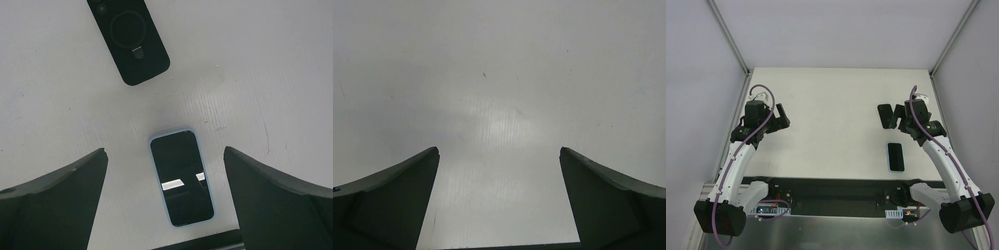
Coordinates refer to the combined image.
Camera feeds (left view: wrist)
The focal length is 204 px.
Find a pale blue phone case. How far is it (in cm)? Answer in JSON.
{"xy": [173, 134], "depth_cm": 30.2}
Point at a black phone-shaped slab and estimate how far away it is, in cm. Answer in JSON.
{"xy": [128, 39], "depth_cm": 29.3}
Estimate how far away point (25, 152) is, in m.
0.325
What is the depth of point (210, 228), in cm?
32.7
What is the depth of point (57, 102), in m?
0.316
